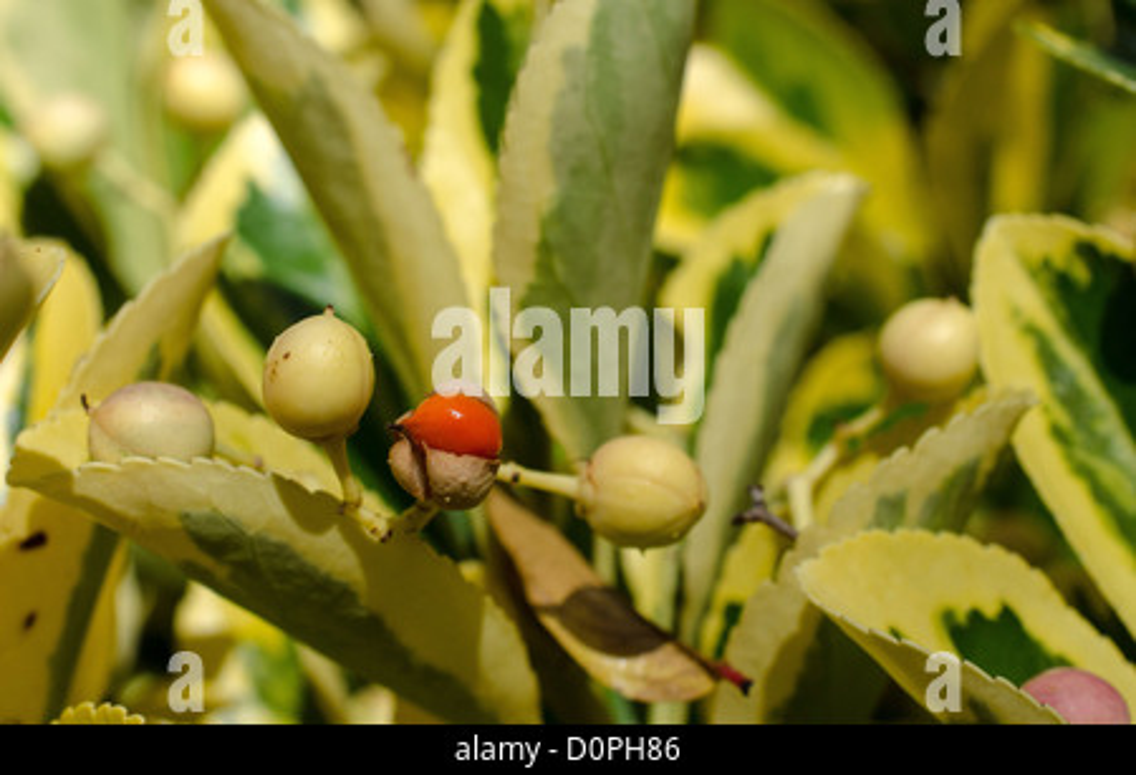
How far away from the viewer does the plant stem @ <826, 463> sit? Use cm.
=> 15.5 cm.
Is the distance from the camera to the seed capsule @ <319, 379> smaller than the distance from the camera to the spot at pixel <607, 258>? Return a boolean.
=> True
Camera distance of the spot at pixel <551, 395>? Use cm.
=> 14.6 cm.
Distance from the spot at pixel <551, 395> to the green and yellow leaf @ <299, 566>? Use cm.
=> 2.4 cm.
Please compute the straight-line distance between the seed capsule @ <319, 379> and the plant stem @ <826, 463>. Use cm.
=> 4.7 cm.
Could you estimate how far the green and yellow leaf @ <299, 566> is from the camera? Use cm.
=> 13.2 cm.
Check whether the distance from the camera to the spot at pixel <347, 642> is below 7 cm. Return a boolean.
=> False
